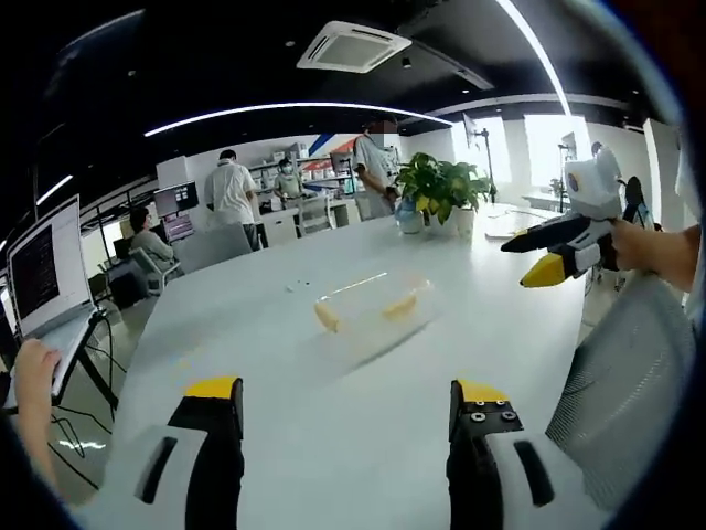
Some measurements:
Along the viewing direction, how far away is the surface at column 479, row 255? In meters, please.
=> I'd estimate 0.629 meters.
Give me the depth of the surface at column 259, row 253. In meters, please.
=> That's 1.050 meters.
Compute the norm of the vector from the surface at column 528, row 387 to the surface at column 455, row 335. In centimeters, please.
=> Best guess: 15.2 centimeters.
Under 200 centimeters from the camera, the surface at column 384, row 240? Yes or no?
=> yes
